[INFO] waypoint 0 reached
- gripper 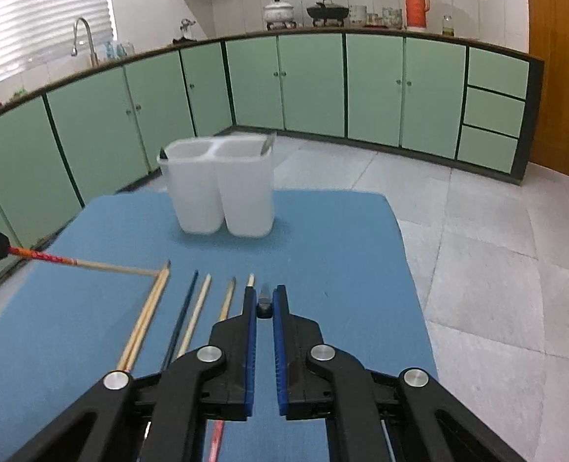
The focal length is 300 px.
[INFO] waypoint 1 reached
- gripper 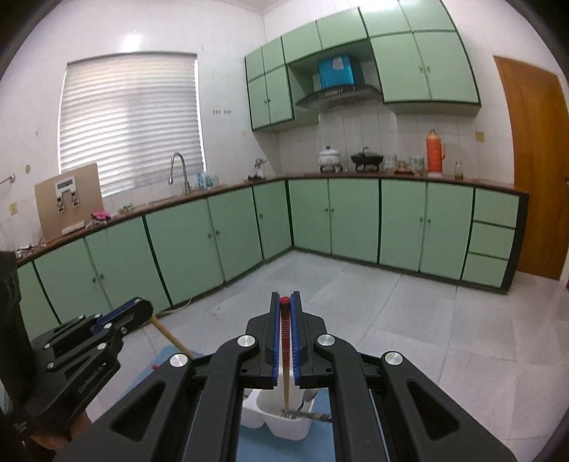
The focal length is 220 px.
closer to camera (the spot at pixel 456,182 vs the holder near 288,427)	holder near 288,427
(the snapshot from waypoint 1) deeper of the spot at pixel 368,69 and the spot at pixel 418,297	spot at pixel 368,69
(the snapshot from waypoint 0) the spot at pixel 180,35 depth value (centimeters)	206
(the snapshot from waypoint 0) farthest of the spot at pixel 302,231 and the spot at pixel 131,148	spot at pixel 131,148
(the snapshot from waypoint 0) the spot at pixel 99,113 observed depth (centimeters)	127
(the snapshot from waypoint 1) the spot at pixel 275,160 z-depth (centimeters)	263
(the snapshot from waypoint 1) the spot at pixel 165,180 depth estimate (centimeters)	169
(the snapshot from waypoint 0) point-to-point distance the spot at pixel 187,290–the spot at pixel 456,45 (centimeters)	168
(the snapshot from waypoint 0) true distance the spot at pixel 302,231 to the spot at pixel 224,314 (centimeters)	17
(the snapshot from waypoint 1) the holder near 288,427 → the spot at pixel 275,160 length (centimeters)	274
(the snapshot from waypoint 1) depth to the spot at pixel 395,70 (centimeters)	108
